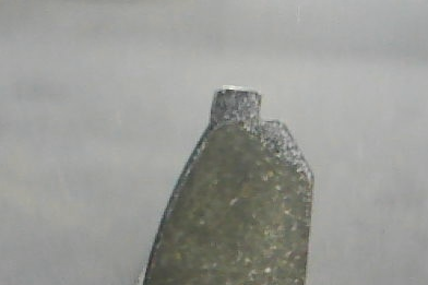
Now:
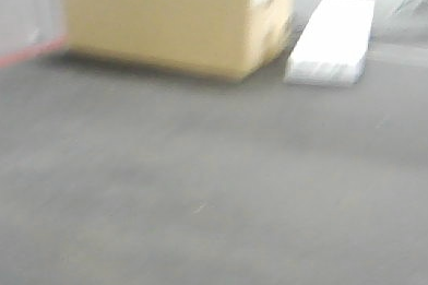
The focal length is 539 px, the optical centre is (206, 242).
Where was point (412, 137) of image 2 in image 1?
[328, 25]
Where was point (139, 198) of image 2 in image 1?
[51, 114]
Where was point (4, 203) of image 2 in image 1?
out of view
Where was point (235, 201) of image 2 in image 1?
[154, 108]
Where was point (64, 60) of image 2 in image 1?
out of view
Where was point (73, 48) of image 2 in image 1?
out of view
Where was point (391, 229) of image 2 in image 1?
[311, 121]
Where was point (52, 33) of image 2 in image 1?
out of view
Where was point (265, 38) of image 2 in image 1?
out of view
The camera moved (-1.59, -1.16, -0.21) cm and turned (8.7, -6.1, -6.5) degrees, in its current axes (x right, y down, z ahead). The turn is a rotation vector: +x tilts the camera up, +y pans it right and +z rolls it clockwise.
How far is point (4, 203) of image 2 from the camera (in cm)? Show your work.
Match in image 1: out of view, so can't triangulate
Depth ≈ 65.2 cm
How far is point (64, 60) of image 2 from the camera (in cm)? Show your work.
Match in image 1: out of view, so can't triangulate
Depth ≈ 121.6 cm
